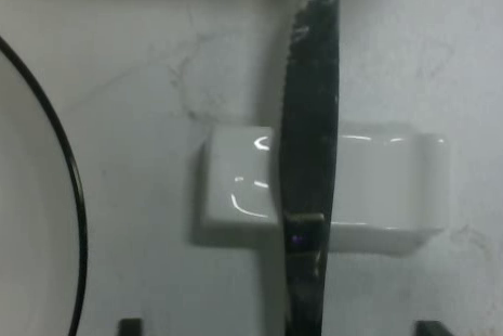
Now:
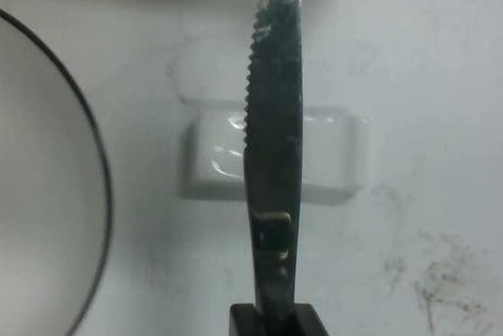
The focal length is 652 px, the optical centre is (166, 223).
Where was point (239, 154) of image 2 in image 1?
[265, 185]
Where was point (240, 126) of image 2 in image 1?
[267, 145]
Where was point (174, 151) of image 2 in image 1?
[181, 182]
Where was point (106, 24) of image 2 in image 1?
[93, 19]
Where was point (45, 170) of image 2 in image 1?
[10, 207]
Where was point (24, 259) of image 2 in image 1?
out of view
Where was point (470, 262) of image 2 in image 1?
out of view
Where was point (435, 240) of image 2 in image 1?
out of view
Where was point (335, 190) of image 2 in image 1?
[402, 234]
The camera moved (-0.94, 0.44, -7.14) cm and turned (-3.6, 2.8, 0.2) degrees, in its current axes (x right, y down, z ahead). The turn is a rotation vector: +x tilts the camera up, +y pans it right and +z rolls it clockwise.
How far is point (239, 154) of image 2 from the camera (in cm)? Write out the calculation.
Match in image 1: (265, 185)
Lens distortion: small
Corrected for the turn = (265, 185) rotated by (3.6, -2.8, -0.2) degrees = (233, 144)
Shift in y = 144 − 154 = -10 px
Pixels from centre = 144 − 223 = -79 px
Depth = (focal length × move down − pixels from centre × move ahead) / shift = (652 × 0.44 − (-79) × (-7.14)) / (-10) = (286.88 − 564.06) / (-10) = -277.18 / (-10) = 27.7 cm
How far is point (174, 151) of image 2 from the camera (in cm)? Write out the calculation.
Match in image 1: (181, 182)
Lens distortion: small
Corrected for the turn = (181, 182) rotated by (3.6, -2.8, -0.2) degrees = (149, 141)
Shift in x = 149 − 174 = -25 px
Pixels from centre = 149 − 166 = -17 px
Depth = (focal length × move right − pixels from centre × move ahead) / shift = (652 × (-0.94) − (-17) × (-7.14)) / (-25) = (-612.88 − 121.38) / (-25) = -734.26 / (-25) = 29.4 cm
